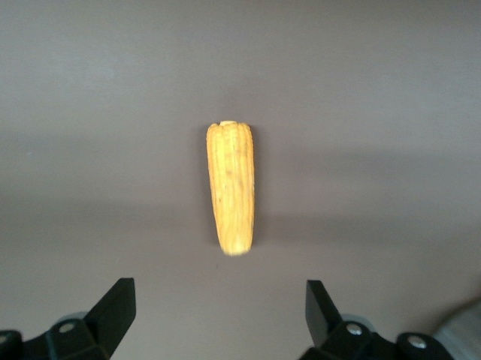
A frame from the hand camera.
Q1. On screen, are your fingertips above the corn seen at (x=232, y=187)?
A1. no

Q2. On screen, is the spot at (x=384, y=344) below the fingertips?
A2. yes

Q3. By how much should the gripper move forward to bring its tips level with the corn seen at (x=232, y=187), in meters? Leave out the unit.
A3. 0.16

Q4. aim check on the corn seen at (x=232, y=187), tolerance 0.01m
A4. no

